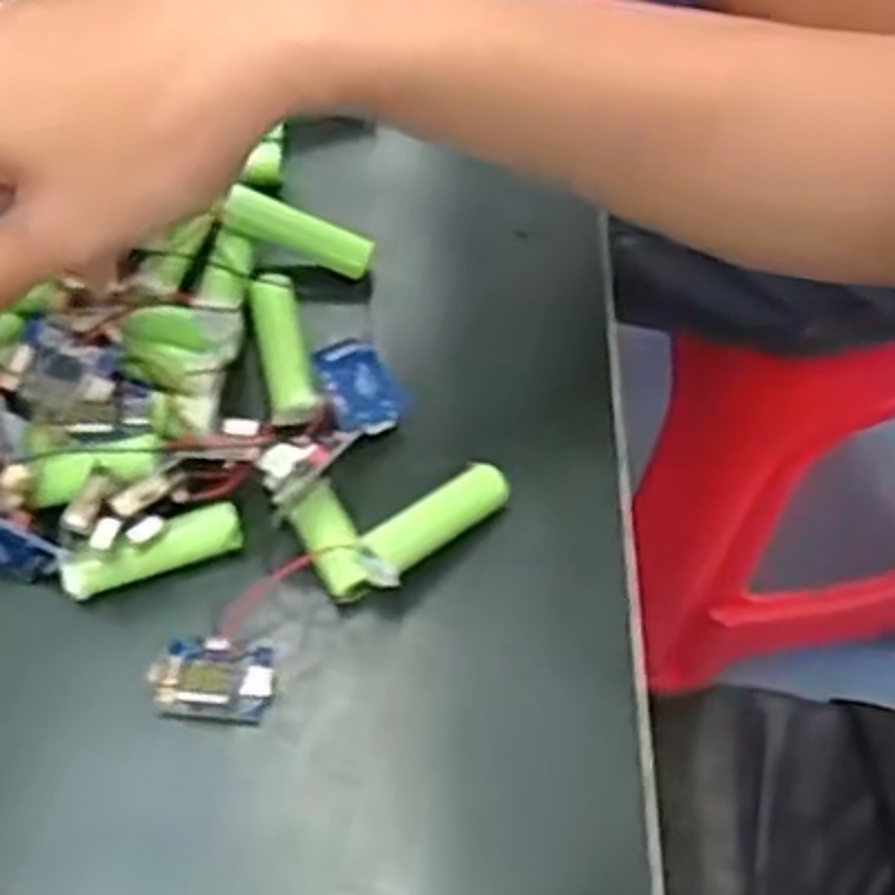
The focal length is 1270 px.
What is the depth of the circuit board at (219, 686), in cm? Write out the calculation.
Endpoints: (148, 673), (276, 686)
True size ≈ 3.5 cm
Size in the image = √((276 − 148)² + (686 − 673)²) = 129 px
Depth = focal length × true size ÷ size in the image = 1270 × 3.5 ÷ 129 = 34.5 cm
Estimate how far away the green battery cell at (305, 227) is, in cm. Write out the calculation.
Endpoints: (222, 201), (371, 266)
True size ≈ 5.3 cm
Size in the image = √((371 − 222)² + (266 − 201)²) = 163 px
Depth = focal length × true size ÷ size in the image = 1270 × 5.3 ÷ 163 = 41.3 cm
